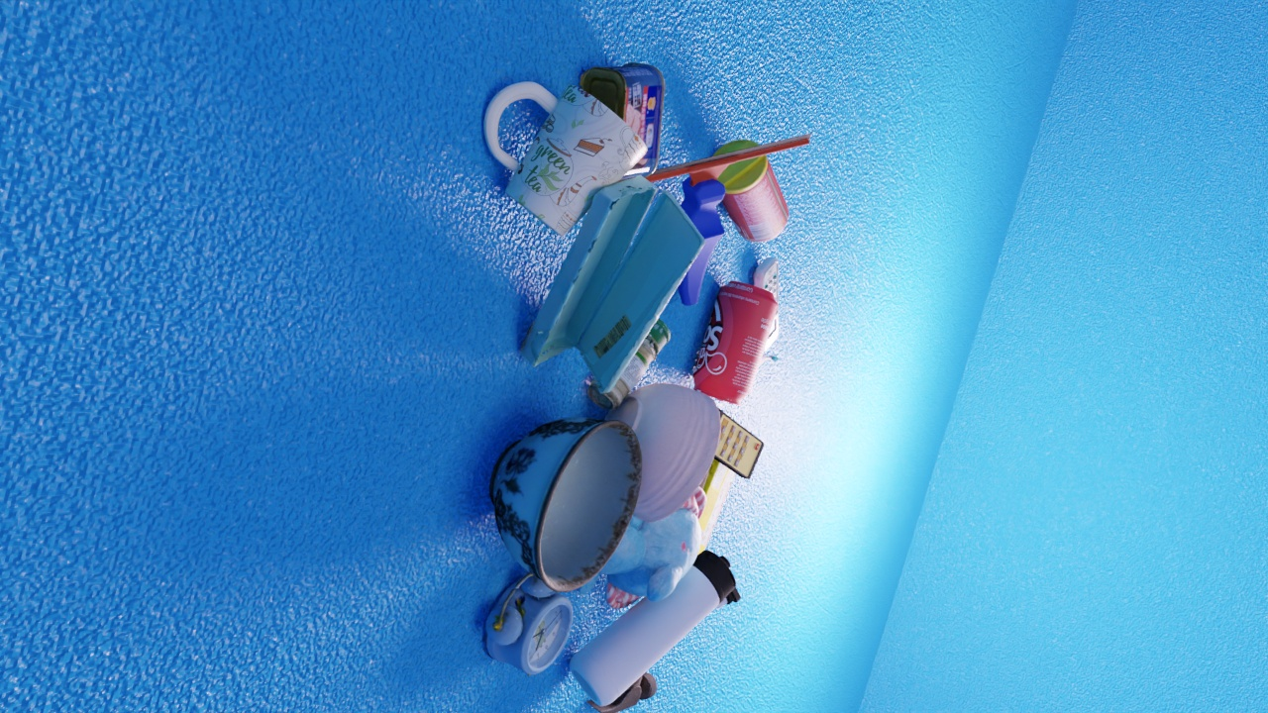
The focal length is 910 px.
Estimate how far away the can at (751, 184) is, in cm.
104.5
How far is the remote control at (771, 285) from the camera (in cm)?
123.3
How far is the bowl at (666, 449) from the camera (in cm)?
93.6
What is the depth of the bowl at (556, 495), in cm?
83.1
